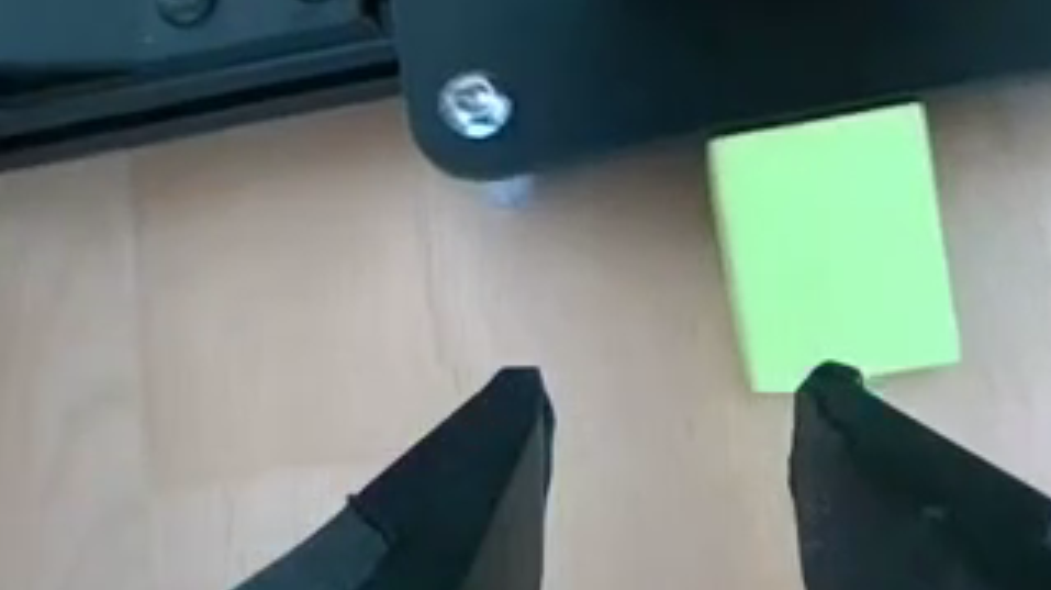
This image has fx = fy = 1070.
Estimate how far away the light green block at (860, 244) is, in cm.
14.8
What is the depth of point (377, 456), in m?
0.16
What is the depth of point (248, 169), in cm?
17.9
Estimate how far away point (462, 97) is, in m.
0.15
